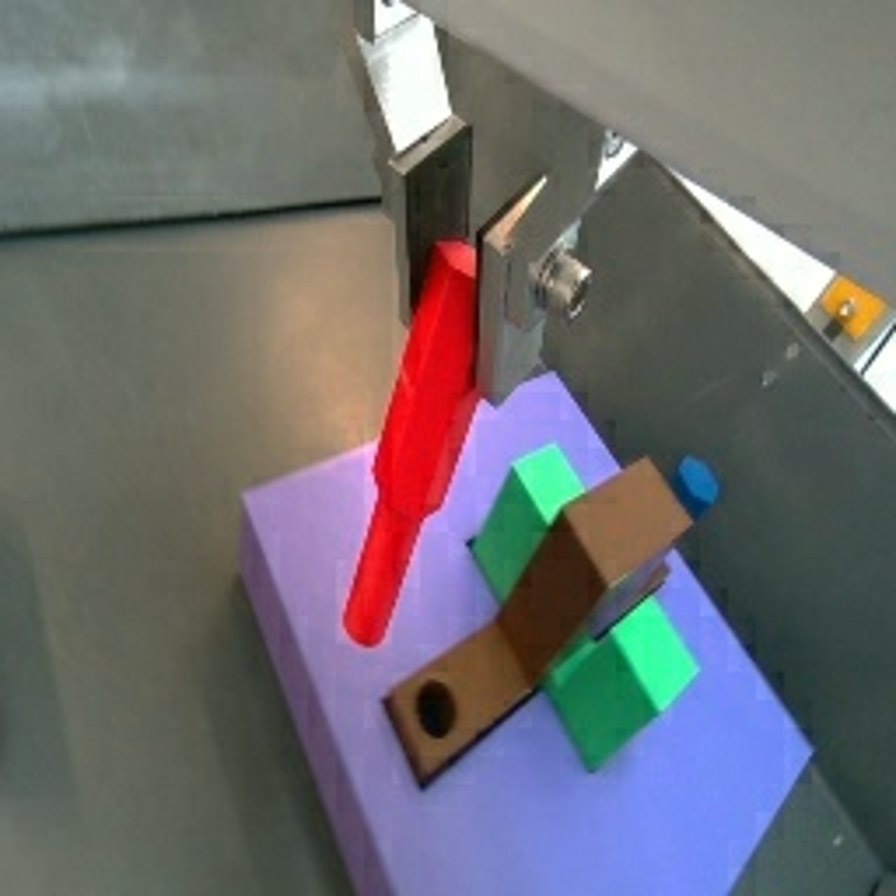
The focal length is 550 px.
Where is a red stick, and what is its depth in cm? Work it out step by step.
Pixel: (435, 397)
Edges: (384, 436), (455, 455)
Span in pixels = √((455 - 384)² + (455 - 436)²) = 73 px
Real span ≈ 2.1 cm
Depth = focal length · real span / span in pixels = 550 · 2.1 / 73 = 15.8 cm
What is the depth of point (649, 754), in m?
0.267
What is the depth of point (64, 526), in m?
0.285
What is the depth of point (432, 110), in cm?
12.6
